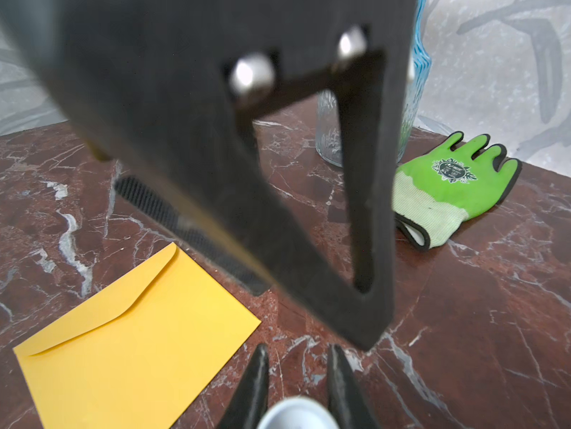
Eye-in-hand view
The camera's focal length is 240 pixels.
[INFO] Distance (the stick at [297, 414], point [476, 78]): 47cm.
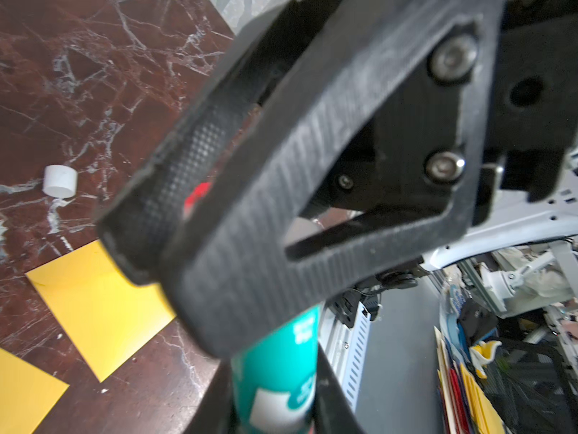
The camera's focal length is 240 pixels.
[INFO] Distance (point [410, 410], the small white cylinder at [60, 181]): 65cm.
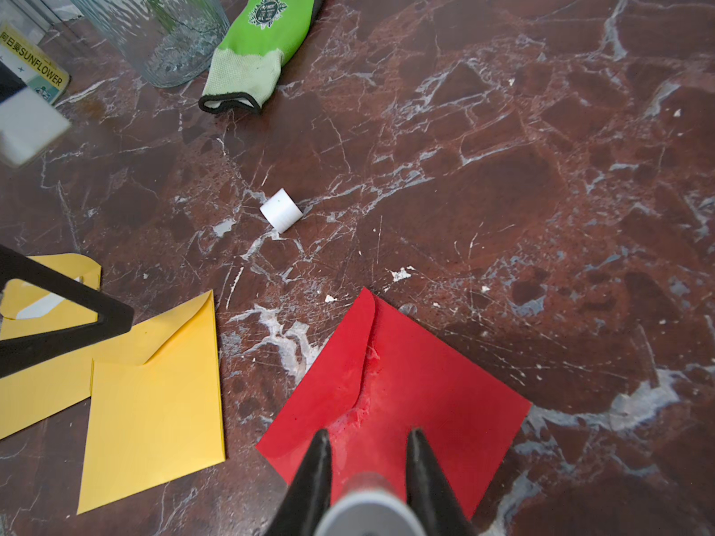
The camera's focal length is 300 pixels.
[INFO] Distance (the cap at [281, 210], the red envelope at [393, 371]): 13cm.
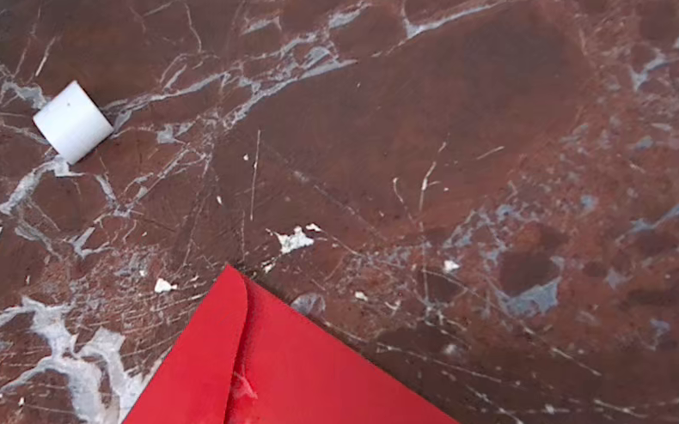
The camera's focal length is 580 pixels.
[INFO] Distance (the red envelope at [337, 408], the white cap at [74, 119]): 14cm.
